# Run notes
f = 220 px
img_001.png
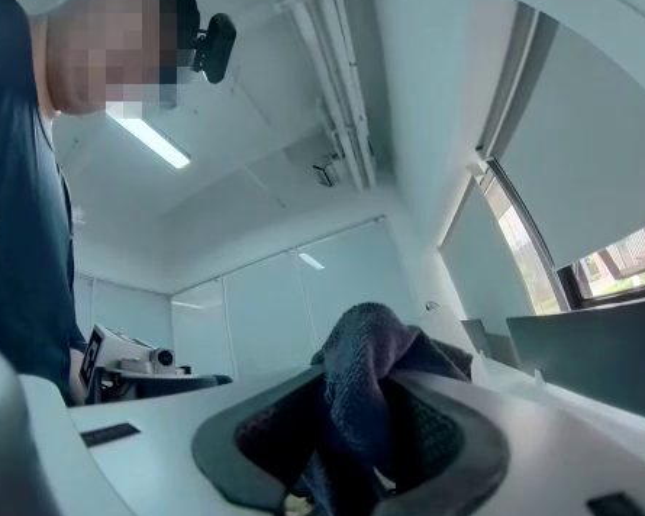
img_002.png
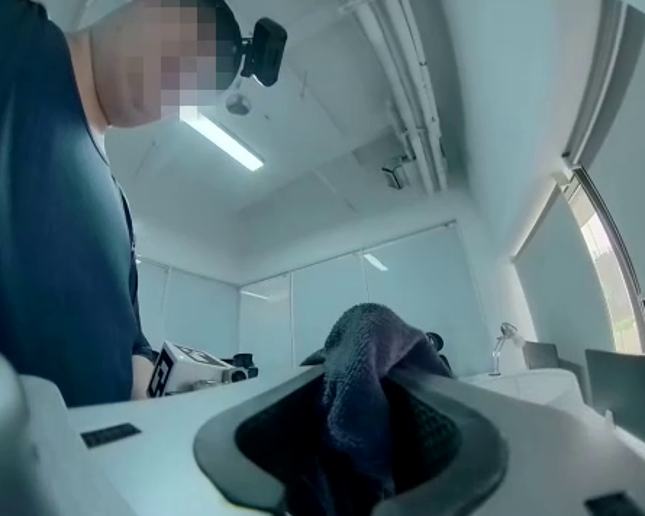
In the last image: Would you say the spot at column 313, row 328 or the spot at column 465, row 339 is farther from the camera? spot at column 313, row 328
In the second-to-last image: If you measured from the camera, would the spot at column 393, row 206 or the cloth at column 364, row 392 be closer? cloth at column 364, row 392
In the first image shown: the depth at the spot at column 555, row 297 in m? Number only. 0.6
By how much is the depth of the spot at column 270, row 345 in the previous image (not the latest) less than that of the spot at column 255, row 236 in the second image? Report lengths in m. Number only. 1.4
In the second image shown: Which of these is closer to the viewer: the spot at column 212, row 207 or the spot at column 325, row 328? spot at column 325, row 328
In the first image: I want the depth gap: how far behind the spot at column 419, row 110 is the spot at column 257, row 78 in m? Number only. 1.0
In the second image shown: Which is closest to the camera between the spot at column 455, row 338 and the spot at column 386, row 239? spot at column 455, row 338
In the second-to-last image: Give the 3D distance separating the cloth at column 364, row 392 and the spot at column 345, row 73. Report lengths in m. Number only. 1.8
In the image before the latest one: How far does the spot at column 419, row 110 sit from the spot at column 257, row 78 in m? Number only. 1.9
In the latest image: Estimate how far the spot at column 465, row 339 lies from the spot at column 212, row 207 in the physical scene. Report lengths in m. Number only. 4.2
